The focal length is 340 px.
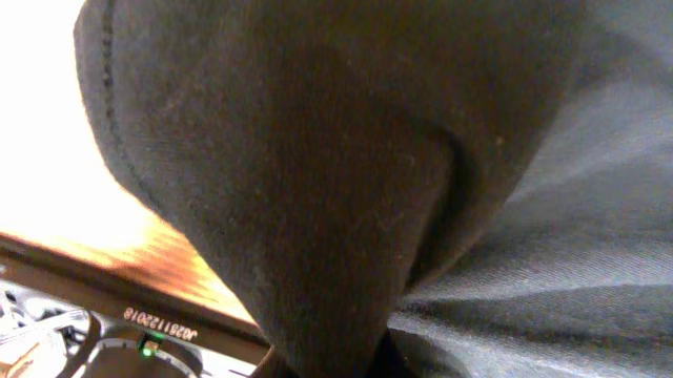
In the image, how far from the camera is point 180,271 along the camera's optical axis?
0.210m

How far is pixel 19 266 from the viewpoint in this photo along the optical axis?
198mm

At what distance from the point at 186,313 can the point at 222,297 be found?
0.090 feet

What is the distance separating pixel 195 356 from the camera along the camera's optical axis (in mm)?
216

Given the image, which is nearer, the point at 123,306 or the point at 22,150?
the point at 22,150

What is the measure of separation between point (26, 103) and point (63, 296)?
0.117 meters

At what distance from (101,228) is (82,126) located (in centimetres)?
6.9

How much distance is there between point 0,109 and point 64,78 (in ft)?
0.151

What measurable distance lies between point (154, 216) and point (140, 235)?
2.2 centimetres

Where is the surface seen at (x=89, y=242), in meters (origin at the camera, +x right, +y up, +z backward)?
(-0.153, -0.032, -0.208)

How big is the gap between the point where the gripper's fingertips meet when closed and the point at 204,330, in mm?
154

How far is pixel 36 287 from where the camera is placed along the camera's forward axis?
0.662ft

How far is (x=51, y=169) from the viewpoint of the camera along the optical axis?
0.578 feet

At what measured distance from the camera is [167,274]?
0.213m

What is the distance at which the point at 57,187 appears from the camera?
0.184 metres

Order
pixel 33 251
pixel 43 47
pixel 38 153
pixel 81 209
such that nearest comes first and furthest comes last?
pixel 43 47, pixel 38 153, pixel 81 209, pixel 33 251

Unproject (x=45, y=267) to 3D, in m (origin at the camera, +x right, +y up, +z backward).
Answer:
(-0.178, -0.047, -0.206)

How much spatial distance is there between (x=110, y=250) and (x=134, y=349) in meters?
0.061

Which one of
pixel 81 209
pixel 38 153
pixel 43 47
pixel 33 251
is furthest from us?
pixel 33 251

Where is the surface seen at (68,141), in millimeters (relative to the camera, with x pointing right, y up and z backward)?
(-130, 24, -163)

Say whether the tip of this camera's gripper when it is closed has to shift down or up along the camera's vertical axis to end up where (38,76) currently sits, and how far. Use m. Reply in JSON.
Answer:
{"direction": "up", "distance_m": 0.083}

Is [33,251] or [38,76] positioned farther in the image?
[33,251]

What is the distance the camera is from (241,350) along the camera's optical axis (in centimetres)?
21.2

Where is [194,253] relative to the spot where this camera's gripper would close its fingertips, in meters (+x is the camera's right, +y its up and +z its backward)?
(-0.083, -0.003, -0.102)

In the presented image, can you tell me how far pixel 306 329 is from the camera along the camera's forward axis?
2.77 inches

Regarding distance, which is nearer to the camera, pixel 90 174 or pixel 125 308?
pixel 90 174
